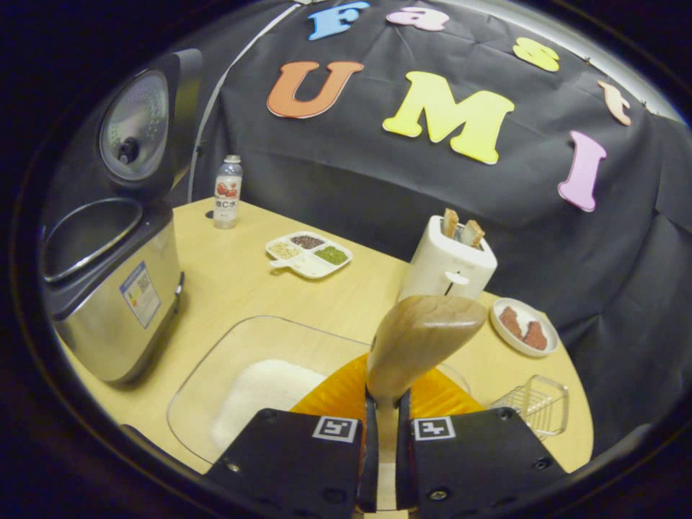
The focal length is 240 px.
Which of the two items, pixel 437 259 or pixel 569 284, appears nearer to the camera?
pixel 437 259

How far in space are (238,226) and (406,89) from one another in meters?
0.654

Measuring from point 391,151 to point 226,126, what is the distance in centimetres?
61.2

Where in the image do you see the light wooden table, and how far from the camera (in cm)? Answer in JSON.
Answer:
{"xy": [244, 288], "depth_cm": 35.4}

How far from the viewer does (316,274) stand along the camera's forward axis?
1.396ft

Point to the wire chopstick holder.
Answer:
(535,407)

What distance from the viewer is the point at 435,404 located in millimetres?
81

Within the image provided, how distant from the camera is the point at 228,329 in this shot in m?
0.271

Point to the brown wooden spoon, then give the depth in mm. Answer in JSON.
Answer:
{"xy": [421, 339], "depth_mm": 67}

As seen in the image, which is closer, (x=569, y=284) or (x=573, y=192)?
(x=573, y=192)

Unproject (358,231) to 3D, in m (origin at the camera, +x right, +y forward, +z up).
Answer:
(0.037, 0.696, 0.095)

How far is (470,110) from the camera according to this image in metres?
0.475

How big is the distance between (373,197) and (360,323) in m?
0.441

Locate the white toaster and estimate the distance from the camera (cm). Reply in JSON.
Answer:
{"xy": [449, 263], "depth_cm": 30.8}

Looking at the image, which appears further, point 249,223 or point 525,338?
point 249,223

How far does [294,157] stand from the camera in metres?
0.660

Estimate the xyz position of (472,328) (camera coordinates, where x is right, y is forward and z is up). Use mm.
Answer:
(38, 61, -24)

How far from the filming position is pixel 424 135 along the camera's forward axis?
54.5cm

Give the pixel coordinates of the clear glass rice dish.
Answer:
(257,347)

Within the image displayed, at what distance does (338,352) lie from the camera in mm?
277

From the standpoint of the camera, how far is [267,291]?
364 mm

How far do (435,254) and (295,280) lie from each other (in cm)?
24.4
